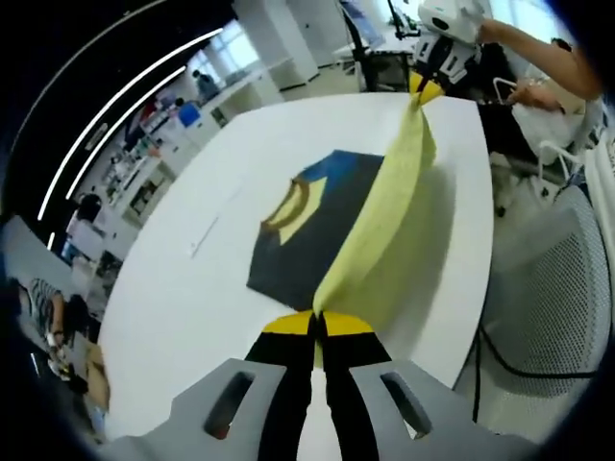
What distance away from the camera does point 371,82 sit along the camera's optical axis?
2.327ft

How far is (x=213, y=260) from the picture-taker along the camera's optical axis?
402 millimetres

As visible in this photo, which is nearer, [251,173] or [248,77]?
[251,173]

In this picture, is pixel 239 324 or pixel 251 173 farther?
pixel 251 173

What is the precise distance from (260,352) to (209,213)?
1.721 feet

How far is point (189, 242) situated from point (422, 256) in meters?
0.539

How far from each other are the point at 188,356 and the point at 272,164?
1.657 ft

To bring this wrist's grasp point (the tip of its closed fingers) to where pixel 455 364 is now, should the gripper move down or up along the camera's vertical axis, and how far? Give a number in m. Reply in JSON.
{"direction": "down", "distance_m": 0.115}

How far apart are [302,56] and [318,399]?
15.242ft

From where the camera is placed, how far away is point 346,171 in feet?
1.280

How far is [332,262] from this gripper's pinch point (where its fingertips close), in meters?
0.173

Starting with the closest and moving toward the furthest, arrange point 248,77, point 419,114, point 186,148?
point 419,114 < point 186,148 < point 248,77

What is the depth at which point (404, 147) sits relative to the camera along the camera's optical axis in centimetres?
19.1

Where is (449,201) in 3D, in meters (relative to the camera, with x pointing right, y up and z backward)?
(0.217, 0.041, -0.280)

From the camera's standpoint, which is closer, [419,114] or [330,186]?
[419,114]

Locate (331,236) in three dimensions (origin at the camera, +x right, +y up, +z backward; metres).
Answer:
(0.024, -0.016, -0.322)

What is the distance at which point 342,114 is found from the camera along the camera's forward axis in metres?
0.550

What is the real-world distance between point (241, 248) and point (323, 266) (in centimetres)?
18.6

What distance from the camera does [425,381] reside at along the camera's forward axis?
0.045 meters

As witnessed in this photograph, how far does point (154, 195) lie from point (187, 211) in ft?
14.143

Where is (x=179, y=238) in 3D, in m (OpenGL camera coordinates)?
(-0.412, -0.037, -0.515)

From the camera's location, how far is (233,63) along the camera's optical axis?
11.549 feet

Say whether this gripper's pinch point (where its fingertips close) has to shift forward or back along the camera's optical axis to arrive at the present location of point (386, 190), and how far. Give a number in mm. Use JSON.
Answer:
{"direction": "forward", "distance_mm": 46}

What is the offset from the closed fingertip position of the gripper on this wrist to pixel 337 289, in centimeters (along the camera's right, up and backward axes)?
(1.7, 0.9, -0.5)

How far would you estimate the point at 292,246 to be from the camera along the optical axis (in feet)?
1.109

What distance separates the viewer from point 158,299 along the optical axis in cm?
41.0

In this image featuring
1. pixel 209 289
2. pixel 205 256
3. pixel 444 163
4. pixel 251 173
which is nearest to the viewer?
pixel 444 163
